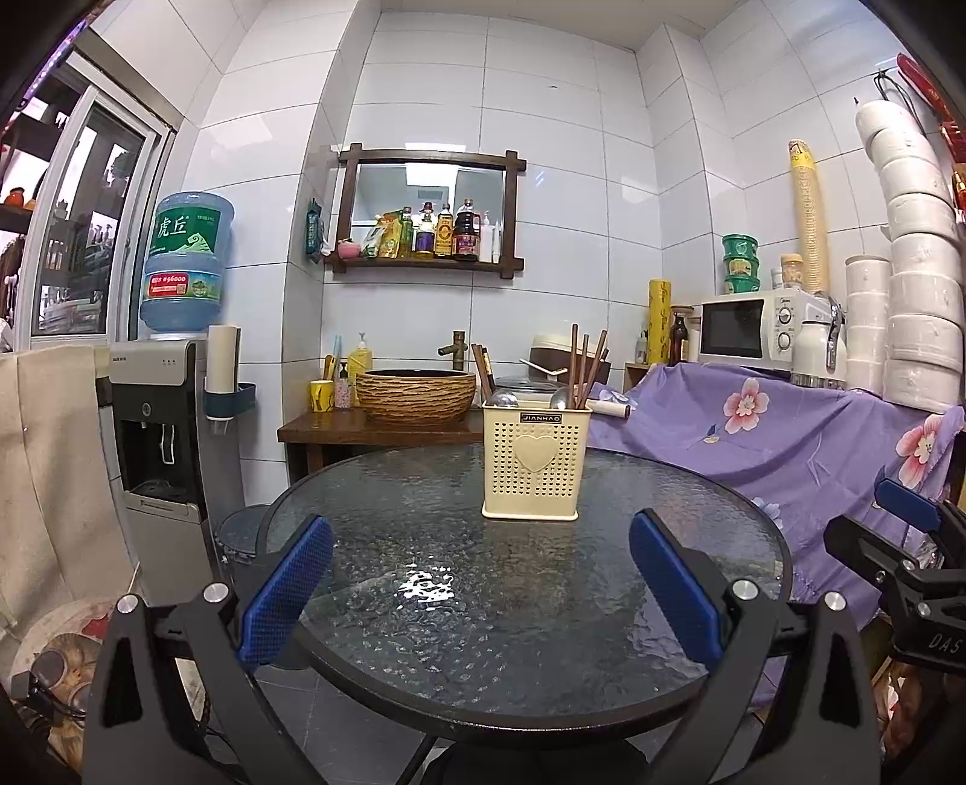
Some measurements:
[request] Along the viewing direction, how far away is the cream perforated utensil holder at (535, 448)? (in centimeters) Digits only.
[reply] 47.4
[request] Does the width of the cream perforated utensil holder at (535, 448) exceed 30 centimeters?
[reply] no
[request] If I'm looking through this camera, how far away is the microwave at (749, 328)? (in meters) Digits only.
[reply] 0.928
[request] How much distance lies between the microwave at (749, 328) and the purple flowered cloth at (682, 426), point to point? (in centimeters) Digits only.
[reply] 39.8
